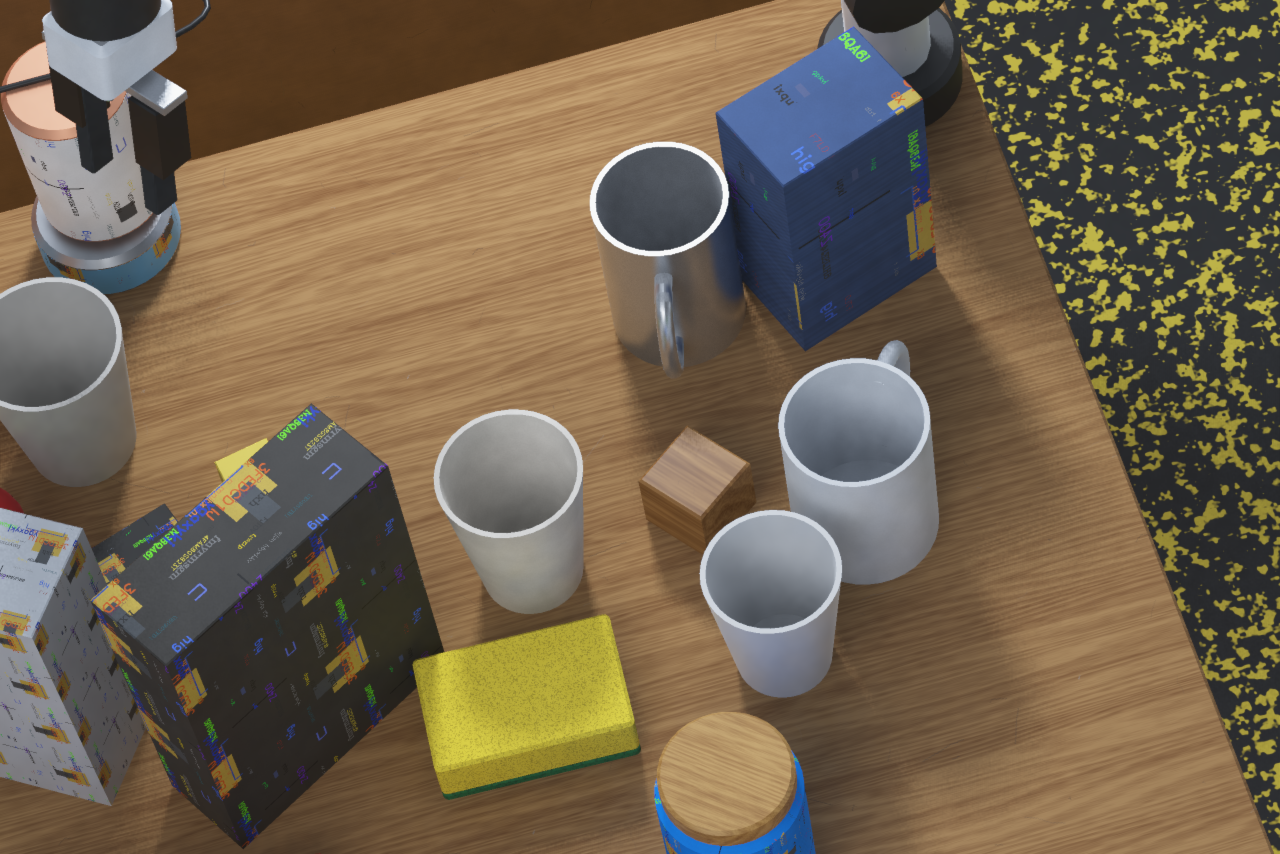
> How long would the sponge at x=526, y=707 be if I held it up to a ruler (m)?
My estimate is 0.11 m.
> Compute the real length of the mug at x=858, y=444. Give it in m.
Somewhere around 0.13 m.
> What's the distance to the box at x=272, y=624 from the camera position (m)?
2.14 m.
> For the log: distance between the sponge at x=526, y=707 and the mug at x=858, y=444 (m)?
Somewhere around 0.25 m.
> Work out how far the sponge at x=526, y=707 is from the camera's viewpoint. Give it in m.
Estimated at 2.25 m.
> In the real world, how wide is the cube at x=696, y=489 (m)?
0.05 m, roughly.
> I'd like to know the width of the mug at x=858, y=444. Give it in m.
0.08 m, roughly.
